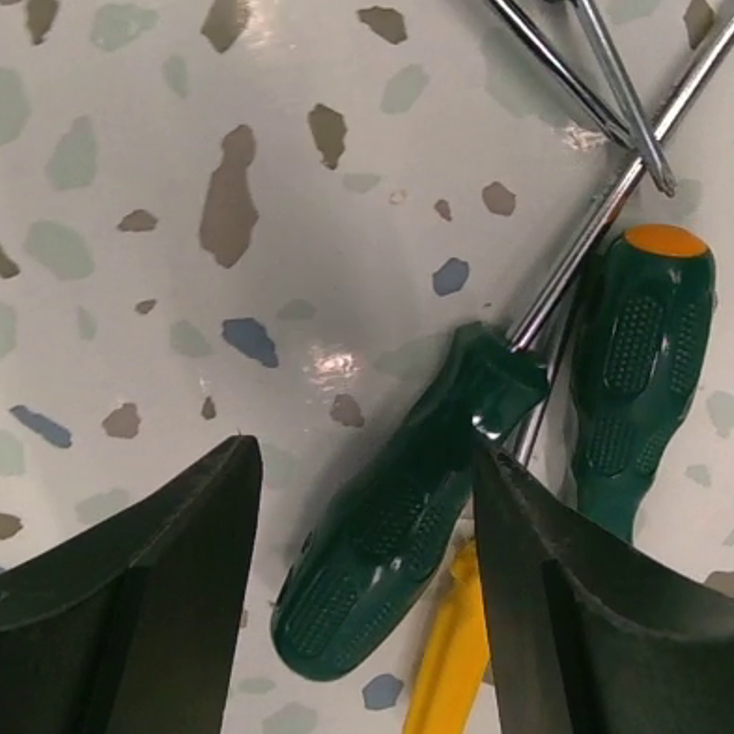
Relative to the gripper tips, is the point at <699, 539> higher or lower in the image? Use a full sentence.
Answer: The point at <699, 539> is lower in the image.
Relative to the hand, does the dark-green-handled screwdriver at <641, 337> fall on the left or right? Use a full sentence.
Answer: The dark-green-handled screwdriver at <641, 337> lies to the gripper's right.
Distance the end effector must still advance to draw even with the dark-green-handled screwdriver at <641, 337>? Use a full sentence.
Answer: The fingertips would draw even with the dark-green-handled screwdriver at <641, 337> after a forward move of 2.0 centimetres.
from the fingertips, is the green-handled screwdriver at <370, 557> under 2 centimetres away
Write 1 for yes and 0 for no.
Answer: 0
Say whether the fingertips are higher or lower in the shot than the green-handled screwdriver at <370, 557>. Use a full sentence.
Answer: The fingertips are higher in the shot.
